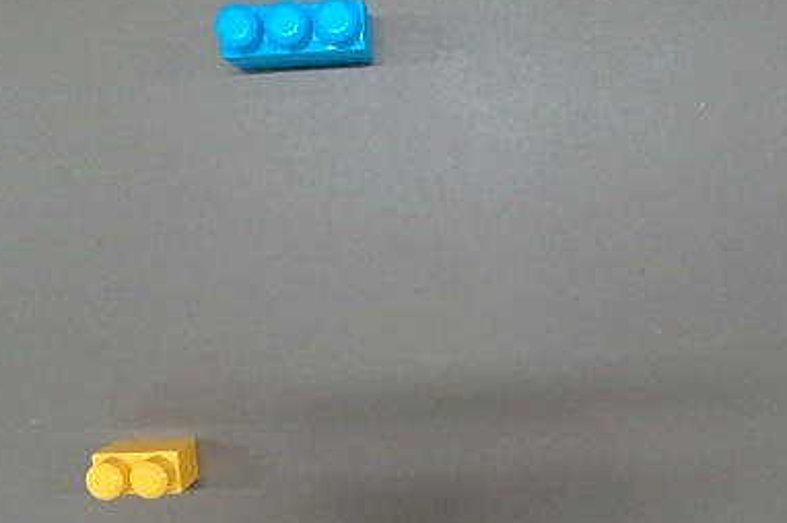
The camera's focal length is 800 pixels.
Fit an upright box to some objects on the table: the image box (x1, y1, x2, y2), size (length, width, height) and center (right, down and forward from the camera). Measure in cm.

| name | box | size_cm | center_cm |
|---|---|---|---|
| yellow toy brick | [87, 439, 200, 500] | [6.4, 3.0, 5.1] | [-17.7, 14.6, 56.8] |

